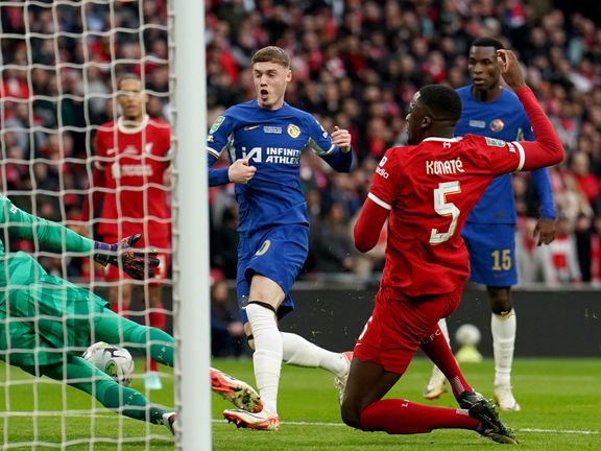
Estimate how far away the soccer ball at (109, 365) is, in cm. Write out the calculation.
Opposite edges: (85, 349), (130, 380)
Real size ≈ 29.9 cm
Size in the image = sqrt((130 - 85)^2 + (380 - 349)^2) = 55 px
Focal length ≈ 2550 px
Distance from the camera = focal length * real size / size in the image = 2550 * 29.9 / 55 = 1386.3 cm
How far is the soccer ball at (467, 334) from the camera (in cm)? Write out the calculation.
Opposite edges: (454, 334), (481, 334)
Real size ≈ 31.9 cm
Size in the image = 481 - 454 = 27 px
Distance from the camera = focal length * real size / size in the image = 2550 * 31.9 / 27 = 3012.8 cm
